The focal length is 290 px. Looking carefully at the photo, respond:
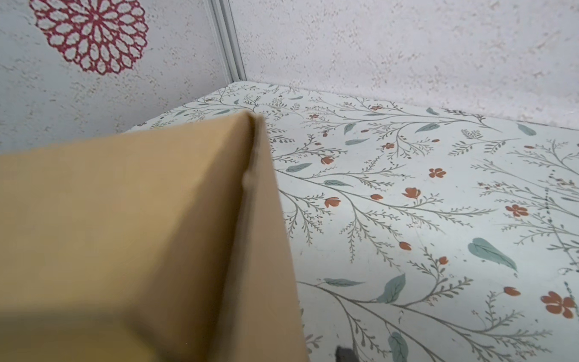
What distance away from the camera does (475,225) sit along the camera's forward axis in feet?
0.72

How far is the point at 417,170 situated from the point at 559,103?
21.2cm

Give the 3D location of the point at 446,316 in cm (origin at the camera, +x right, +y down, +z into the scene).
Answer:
(9.7, 7.9, 16.8)

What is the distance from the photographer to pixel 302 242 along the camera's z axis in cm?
24.1

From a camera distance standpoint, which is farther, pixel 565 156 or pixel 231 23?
pixel 231 23

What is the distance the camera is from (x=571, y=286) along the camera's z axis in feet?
0.55

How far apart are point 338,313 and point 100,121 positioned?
0.58 meters

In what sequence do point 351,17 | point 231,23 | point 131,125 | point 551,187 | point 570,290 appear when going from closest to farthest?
1. point 570,290
2. point 551,187
3. point 351,17
4. point 131,125
5. point 231,23

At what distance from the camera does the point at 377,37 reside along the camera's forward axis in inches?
18.14

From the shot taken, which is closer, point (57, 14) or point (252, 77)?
point (57, 14)

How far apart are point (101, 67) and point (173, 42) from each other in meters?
0.15

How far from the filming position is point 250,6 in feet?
2.03

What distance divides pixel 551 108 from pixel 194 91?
0.65m

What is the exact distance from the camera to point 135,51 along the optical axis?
0.59 metres

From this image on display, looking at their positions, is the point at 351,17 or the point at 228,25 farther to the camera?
the point at 228,25

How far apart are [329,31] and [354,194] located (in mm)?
346

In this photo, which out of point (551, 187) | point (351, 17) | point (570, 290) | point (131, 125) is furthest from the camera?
point (131, 125)

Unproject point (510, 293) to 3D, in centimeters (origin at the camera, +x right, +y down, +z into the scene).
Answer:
(14.1, 6.7, 17.2)

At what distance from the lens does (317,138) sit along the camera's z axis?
38.9cm

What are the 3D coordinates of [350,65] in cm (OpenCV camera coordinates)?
(10.8, -18.7, 51.6)

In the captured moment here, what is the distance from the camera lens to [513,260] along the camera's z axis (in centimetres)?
19.0

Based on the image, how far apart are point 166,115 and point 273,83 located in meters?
0.24

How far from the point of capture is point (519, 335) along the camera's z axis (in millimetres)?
152
